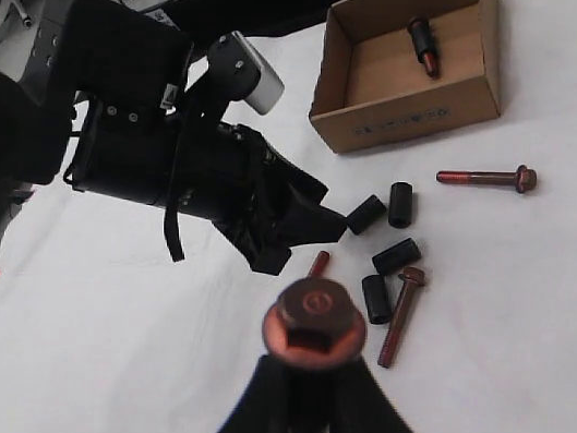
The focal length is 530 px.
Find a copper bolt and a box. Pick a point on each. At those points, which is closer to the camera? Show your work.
Copper bolt: at (321, 262), depth ~ 45.3 cm
Box: at (374, 50), depth ~ 55.6 cm
Compare the depths: 45.3 < 55.6
Answer: copper bolt
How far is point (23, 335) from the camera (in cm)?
62.7
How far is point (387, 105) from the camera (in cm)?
44.4
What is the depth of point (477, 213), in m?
0.41
